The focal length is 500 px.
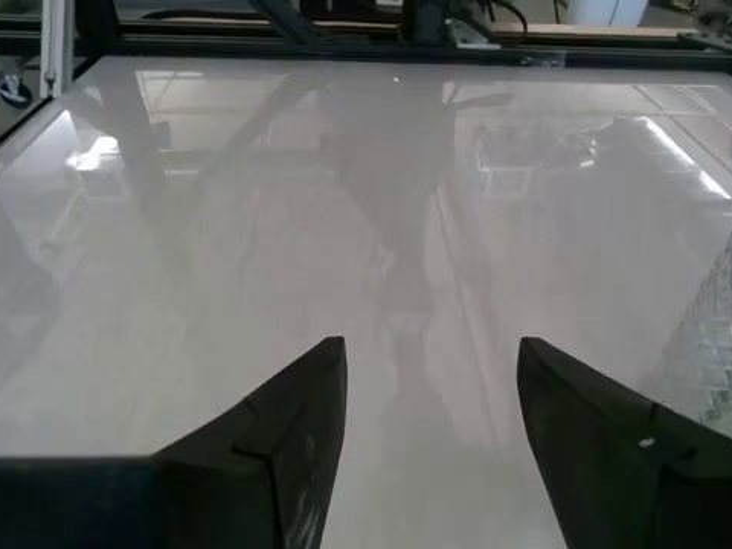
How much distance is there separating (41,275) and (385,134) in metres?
0.279

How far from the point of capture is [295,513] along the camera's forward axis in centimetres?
6.7

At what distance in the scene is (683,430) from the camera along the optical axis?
0.207 feet

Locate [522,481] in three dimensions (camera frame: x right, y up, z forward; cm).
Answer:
(6.8, -8.9, 20.8)

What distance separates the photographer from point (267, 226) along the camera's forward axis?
0.337 meters

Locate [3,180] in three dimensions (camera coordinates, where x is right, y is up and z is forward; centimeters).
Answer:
(-26.8, 7.0, 37.4)

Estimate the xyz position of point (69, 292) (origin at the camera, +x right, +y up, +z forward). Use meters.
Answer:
(-0.171, -0.010, 0.289)

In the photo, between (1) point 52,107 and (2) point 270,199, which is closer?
(2) point 270,199

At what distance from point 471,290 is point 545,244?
0.238ft

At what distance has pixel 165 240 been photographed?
325mm

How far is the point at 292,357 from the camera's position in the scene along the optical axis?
256mm

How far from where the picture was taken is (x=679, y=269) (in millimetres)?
308

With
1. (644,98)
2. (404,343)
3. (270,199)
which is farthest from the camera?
(644,98)

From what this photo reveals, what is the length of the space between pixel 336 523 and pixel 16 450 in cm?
14.4

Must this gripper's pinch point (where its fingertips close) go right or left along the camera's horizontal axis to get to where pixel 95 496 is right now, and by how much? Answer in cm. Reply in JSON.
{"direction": "left", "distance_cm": 3.5}

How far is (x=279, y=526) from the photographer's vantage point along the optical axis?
0.061 m

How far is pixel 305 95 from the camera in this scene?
49.2 centimetres

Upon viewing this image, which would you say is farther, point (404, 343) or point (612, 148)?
point (612, 148)

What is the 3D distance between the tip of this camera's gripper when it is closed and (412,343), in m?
0.156

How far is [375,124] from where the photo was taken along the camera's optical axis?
1.473ft

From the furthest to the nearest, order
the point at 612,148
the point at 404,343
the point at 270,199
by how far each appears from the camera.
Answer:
the point at 612,148
the point at 270,199
the point at 404,343

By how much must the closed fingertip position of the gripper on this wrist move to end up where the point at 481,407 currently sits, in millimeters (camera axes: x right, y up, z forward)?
(40, -45, 126)

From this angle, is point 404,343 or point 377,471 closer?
point 377,471

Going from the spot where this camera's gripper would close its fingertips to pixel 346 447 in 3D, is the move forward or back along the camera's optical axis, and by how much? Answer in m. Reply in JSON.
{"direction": "forward", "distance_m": 0.111}

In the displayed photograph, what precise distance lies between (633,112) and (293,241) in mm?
378

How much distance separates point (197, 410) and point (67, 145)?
299 mm
